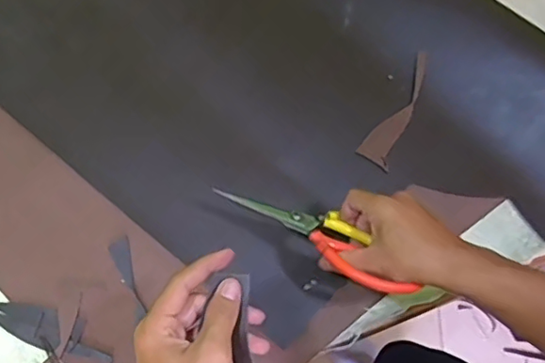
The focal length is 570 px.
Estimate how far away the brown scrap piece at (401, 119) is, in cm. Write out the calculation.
Opposite edges: (427, 56), (363, 158)
Actual size: about 13.9 cm
Size in the image = sqrt((427 - 363)^2 + (158 - 56)^2) = 120 px
Depth = focal length * actual size / size in the image = 570 * 13.9 / 120 = 66.0 cm
